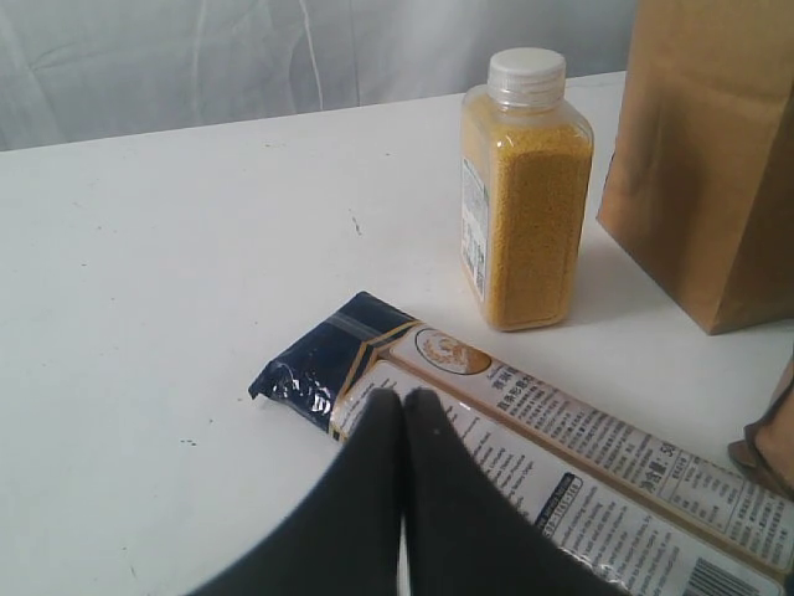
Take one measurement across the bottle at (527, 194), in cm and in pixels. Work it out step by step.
True span ≈ 16.1 cm
Edges: (527, 47), (527, 329)
Apparent span = 329 - 47 = 282 px
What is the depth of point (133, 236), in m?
0.495
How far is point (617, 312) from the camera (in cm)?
38.8
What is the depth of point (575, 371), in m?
0.348
